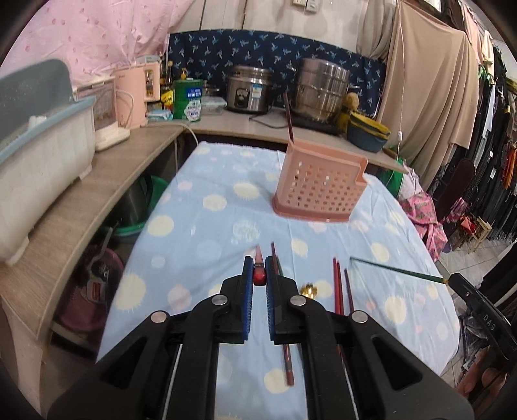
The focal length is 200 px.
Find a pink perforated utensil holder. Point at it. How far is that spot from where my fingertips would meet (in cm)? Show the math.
Where the fingertips would meet: at (258, 261), depth: about 13.1 cm
Pink perforated utensil holder: at (322, 184), depth: about 36.1 cm
Ahead = object depth - fingertip depth = 36.1 - 13.1 = 23.0 cm
Right of the fingertips: about 12.0 cm
Down from the fingertips: about -8.2 cm
Distance = sqrt(ahead^2 + right^2 + down^2) = sqrt(23.0^2 + 12.0^2 + (-8.2)^2) = 27.2 cm
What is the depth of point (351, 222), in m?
0.43
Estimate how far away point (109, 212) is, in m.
0.29
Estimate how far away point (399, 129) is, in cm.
103.0
